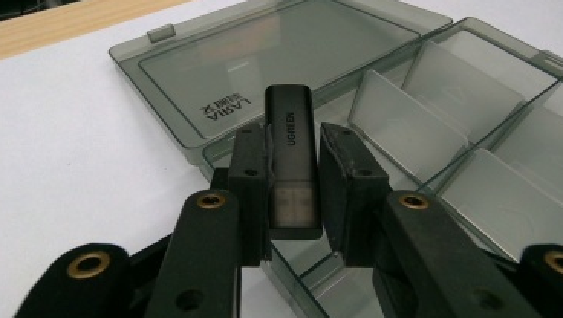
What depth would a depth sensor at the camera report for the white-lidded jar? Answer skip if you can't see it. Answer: skip
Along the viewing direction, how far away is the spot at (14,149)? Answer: It's 180 mm away.
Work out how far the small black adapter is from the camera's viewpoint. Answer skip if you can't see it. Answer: It's 106 mm away.
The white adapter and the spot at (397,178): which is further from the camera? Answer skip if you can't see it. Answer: skip
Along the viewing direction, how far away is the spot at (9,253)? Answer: Roughly 146 mm.
